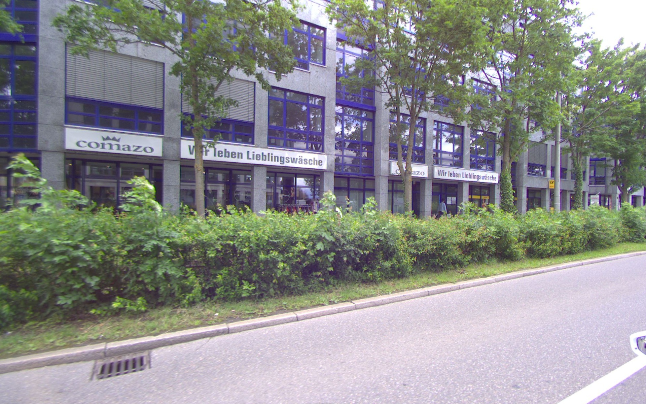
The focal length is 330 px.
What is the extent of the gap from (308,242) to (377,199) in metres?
14.0

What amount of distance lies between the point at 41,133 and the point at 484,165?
2533cm

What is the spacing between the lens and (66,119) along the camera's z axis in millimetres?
11690

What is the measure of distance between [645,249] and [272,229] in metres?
14.2

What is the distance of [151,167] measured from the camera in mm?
15661

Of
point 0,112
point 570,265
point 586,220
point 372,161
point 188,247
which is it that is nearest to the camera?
point 188,247

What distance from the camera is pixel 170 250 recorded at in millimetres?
4698

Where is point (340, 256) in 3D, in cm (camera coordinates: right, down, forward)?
(26, 86, 575)

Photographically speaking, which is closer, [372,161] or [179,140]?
[179,140]

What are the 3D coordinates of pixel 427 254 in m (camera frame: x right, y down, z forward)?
(2.21, 1.03, 7.20)

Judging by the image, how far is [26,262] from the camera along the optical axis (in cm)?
379

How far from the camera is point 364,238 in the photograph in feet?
20.0

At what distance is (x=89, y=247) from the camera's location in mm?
3912

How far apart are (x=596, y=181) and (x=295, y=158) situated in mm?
38843

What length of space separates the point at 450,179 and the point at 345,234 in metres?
18.6

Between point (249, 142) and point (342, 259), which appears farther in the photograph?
point (249, 142)

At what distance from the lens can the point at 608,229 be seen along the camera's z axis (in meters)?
11.7

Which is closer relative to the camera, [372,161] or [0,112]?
[0,112]

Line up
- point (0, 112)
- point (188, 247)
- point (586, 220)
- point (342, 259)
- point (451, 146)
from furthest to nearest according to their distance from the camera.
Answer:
point (451, 146) → point (0, 112) → point (586, 220) → point (342, 259) → point (188, 247)

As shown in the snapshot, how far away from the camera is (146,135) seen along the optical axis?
42.2 feet

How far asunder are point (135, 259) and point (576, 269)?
9619 mm

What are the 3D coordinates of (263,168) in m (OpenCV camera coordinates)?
(-2.88, -1.60, 15.48)

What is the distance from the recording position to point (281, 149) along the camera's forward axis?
15.8 meters
